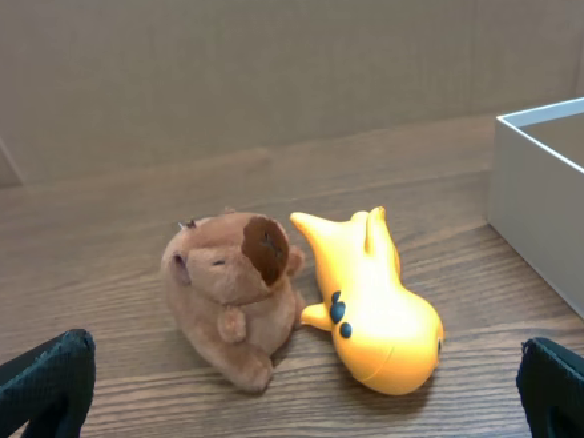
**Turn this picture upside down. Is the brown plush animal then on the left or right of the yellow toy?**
Right.

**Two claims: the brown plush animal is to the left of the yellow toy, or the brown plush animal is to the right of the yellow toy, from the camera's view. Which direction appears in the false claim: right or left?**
Right.

